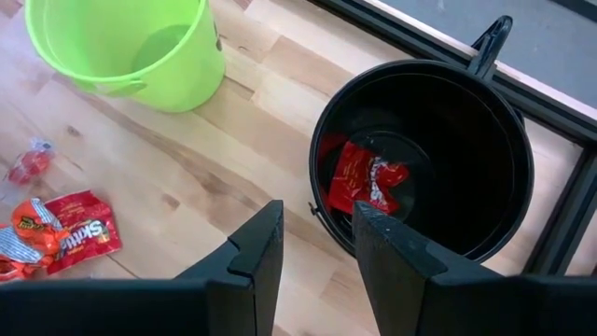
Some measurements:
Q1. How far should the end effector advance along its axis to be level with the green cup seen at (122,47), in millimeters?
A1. That'd be 261 millimeters.

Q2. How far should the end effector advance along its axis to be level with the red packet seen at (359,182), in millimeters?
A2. That'd be 172 millimeters.

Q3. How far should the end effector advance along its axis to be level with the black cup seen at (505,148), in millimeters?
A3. That'd be 111 millimeters.

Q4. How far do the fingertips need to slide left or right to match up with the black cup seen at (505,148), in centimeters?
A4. Just about 13.8 centimeters to the right.

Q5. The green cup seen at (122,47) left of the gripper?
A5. yes

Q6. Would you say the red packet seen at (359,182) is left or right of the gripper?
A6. Hmm, right.

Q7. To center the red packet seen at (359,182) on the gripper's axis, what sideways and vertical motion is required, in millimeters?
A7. Move the gripper 49 millimeters to the right and 61 millimeters down.

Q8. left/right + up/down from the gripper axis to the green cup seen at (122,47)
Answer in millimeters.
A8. Aligning the claw with the green cup seen at (122,47) in the tool frame takes 204 millimeters to the left and 62 millimeters up.

